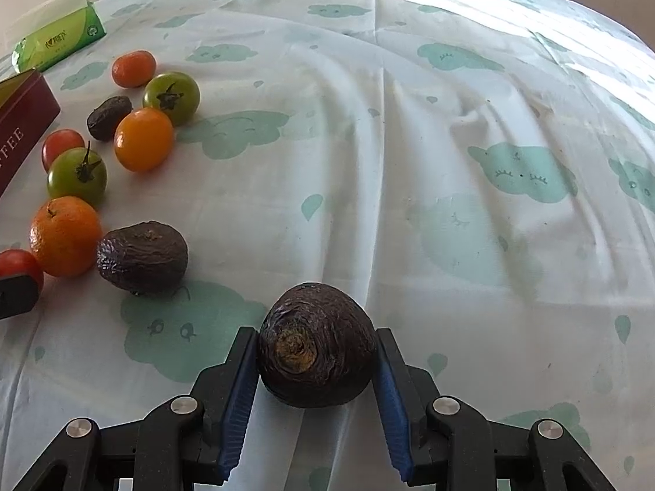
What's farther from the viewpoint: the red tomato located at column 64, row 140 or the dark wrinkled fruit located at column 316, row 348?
the red tomato
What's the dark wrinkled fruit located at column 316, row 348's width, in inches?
1.5 in
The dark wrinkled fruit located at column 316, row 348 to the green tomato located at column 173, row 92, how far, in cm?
17.2 cm
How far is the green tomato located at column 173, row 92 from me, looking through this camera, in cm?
19.1 cm
